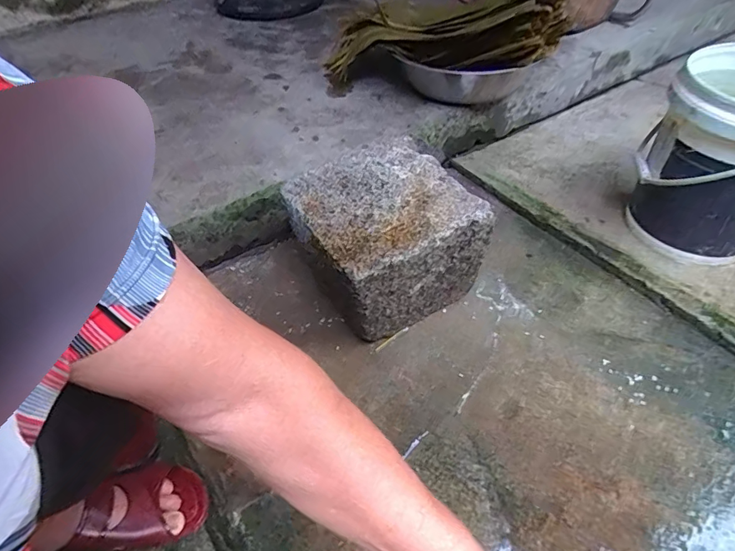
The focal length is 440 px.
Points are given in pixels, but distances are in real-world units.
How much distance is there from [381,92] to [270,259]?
524 mm

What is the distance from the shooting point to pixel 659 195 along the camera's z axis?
94.0 cm

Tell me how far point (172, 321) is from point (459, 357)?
0.667 m

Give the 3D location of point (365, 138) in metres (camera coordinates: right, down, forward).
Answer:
(-0.004, -0.318, 1.029)

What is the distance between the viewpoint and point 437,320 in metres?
0.897

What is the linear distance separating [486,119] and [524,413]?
0.790 m

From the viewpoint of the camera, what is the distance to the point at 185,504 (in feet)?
1.765

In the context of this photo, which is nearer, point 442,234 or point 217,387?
point 217,387

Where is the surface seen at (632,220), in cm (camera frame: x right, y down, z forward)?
(61.0, -12.6, 101.7)

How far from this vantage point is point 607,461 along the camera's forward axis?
27.43 inches

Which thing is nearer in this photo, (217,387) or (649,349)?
(217,387)

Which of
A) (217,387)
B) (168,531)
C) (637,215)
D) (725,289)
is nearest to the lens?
(217,387)

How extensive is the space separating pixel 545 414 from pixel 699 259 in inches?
19.33

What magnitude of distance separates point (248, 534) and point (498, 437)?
1.380ft

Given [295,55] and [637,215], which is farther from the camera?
[295,55]

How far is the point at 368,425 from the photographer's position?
334mm

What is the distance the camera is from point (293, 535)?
2.172 feet

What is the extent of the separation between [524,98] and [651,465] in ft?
3.103

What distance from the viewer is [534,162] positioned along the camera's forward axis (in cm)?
121.4

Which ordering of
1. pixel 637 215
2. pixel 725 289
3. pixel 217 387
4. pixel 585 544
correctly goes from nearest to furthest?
pixel 217 387
pixel 585 544
pixel 725 289
pixel 637 215

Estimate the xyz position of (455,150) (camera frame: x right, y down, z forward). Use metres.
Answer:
(0.233, -0.332, 1.176)

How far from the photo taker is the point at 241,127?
107.8 centimetres

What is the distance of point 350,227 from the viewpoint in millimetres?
738
